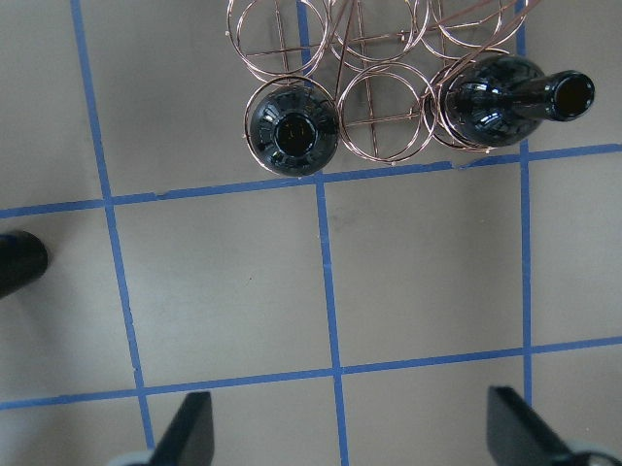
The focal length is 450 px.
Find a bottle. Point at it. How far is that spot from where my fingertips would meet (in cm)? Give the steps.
Where the fingertips would meet: at (347, 398), depth ~ 16.0 cm
Bottle: at (501, 96), depth ~ 32.8 cm
Ahead = object depth - fingertip depth = 32.8 - 16.0 = 16.8 cm
Right of the fingertips ~ 12.4 cm
Down from the fingertips ~ -15.8 cm
Distance = sqrt(ahead**2 + right**2 + down**2) = sqrt(16.8**2 + 12.4**2 + (-15.8)**2) = 26.2 cm
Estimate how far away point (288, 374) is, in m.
0.558
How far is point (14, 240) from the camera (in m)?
0.493
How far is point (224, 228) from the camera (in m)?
0.526
